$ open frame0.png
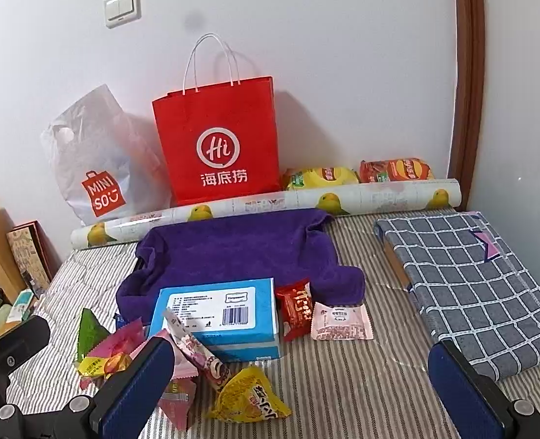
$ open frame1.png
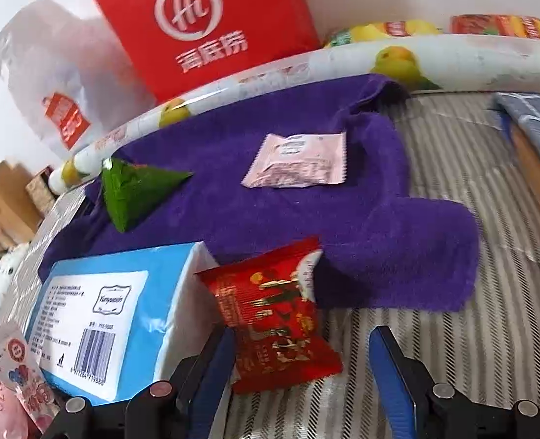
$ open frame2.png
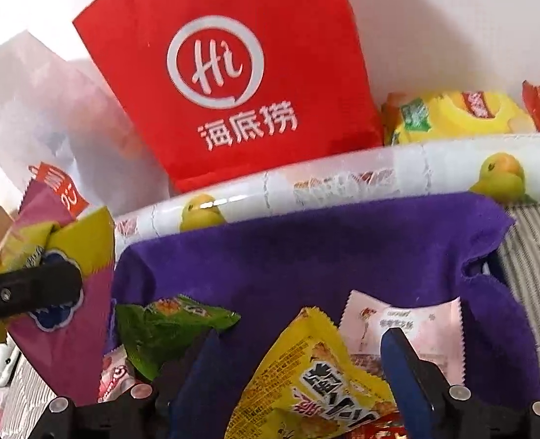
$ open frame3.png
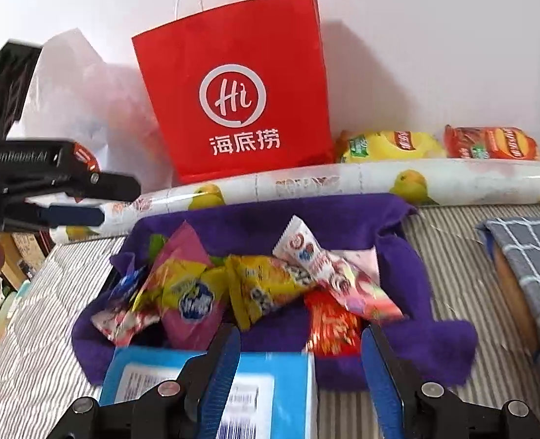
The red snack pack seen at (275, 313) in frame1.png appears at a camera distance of 121 mm.
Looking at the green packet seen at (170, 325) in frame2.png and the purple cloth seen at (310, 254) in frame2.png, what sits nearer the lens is the green packet.
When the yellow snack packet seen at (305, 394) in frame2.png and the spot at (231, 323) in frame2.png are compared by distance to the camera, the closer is the yellow snack packet seen at (305, 394) in frame2.png.
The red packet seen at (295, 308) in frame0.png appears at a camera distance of 358 mm.
